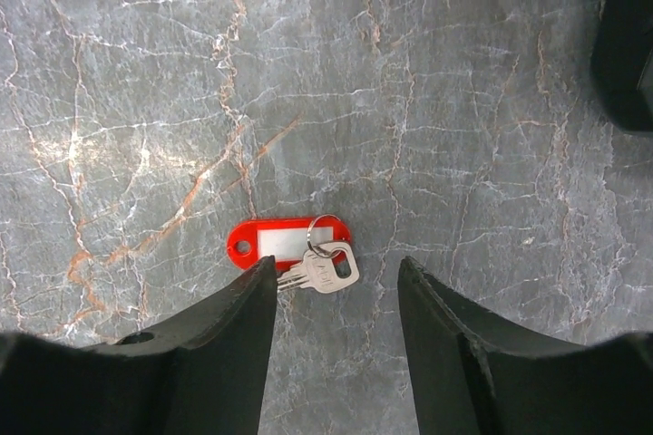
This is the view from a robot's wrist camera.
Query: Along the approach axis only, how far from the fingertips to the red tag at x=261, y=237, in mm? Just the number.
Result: 10
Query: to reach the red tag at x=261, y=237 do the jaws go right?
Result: No
